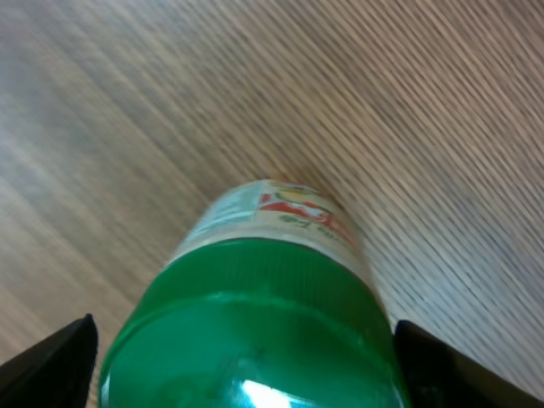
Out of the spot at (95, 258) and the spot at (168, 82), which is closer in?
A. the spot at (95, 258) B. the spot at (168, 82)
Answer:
B.
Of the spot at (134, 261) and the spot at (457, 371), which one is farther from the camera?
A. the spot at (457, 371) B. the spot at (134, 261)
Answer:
B.
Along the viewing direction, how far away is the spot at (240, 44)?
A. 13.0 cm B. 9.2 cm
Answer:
A.
